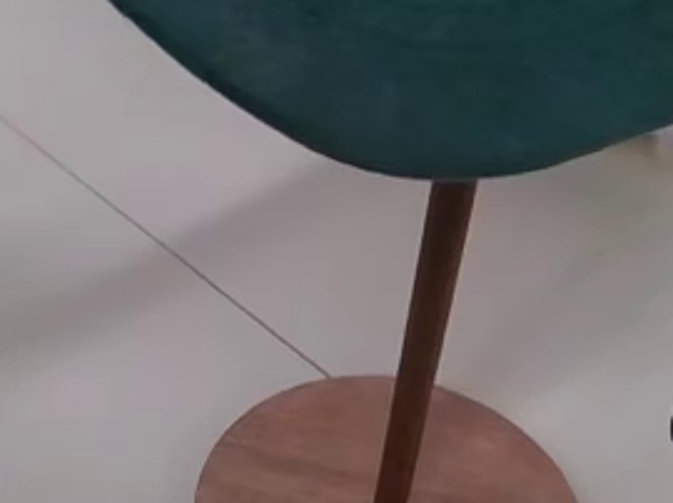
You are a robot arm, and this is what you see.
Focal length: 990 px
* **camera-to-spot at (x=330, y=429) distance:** 39.9cm
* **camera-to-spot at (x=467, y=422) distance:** 41.2cm
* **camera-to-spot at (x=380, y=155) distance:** 15.2cm
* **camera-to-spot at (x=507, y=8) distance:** 17.1cm
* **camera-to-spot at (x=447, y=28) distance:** 16.7cm
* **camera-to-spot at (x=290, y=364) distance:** 44.1cm
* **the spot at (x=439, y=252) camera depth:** 29.0cm
